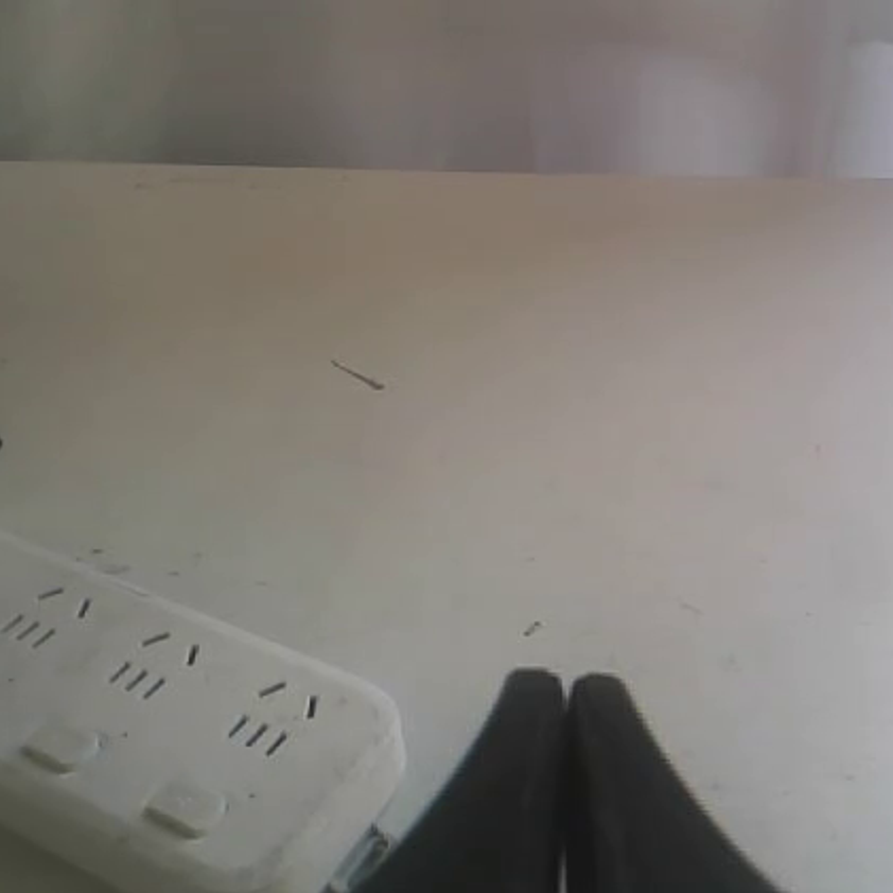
1. how far ahead of the gripper tips is the power strip along its axis
A rough figure will do. Spell it out.
Nine centimetres.
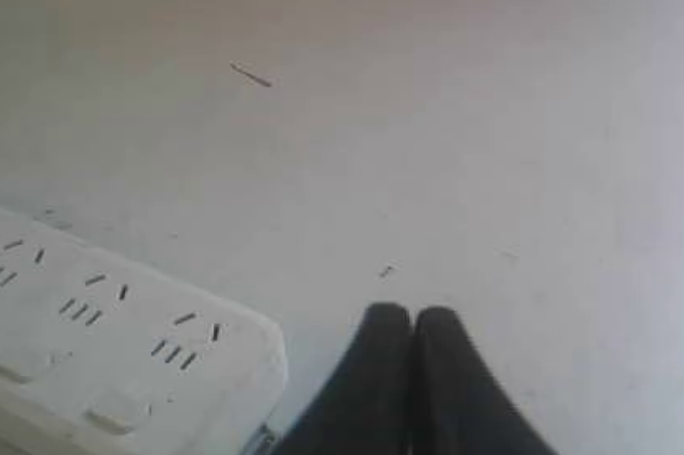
2. how far ahead of the gripper tips is the power strip along its axis
A rough figure will do. Spell it out.
Ten centimetres.
